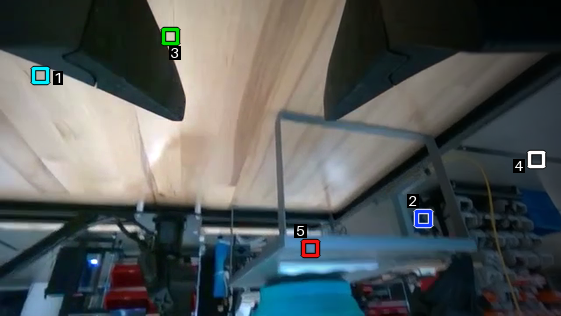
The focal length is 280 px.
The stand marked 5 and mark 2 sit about three hundred twenty-five centimetres from each other.
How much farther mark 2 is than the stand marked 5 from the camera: two hundred seventy-nine centimetres.
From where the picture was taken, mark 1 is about twenty-six centimetres away.
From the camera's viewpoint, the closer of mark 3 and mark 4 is mark 3.
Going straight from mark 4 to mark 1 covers three hundred twenty-two centimetres.
